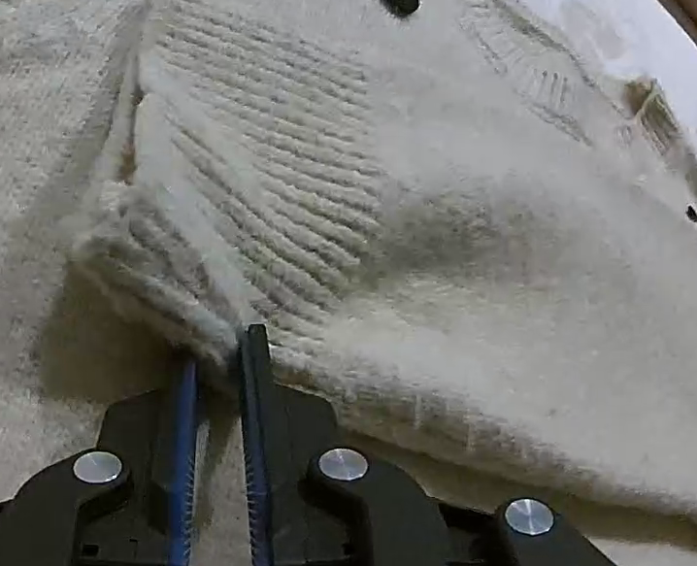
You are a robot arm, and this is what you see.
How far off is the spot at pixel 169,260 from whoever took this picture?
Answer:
roughly 108 millimeters
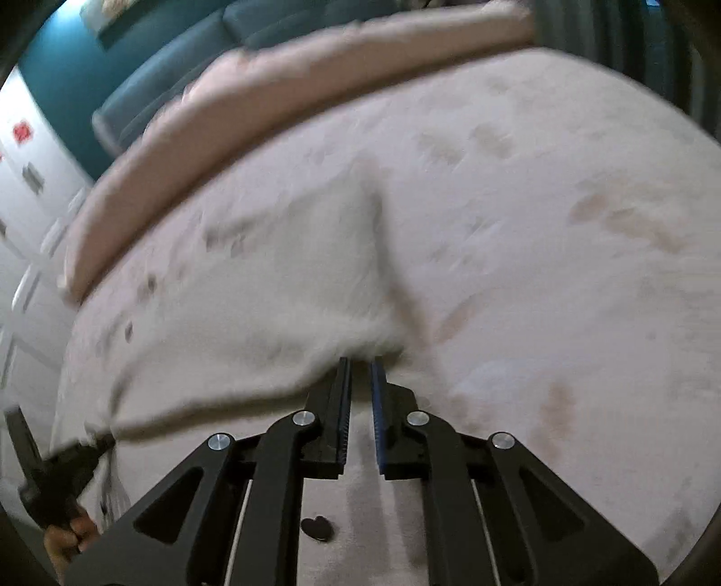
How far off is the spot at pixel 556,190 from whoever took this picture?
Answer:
roughly 180 millimeters
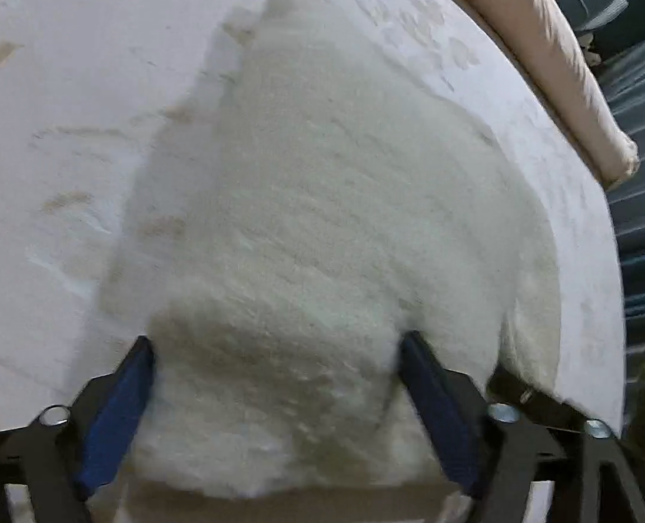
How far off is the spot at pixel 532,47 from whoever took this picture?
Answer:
roughly 597 millimeters
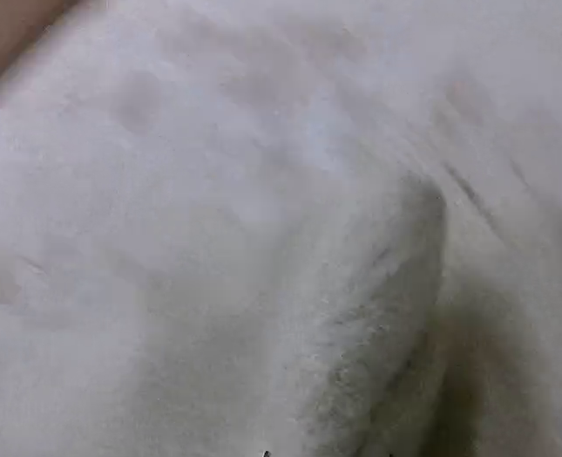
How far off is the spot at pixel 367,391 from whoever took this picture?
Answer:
roughly 116 millimeters
